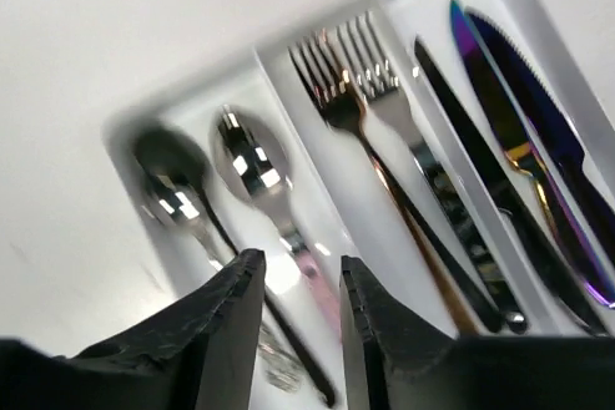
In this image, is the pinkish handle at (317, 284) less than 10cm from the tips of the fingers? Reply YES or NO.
NO
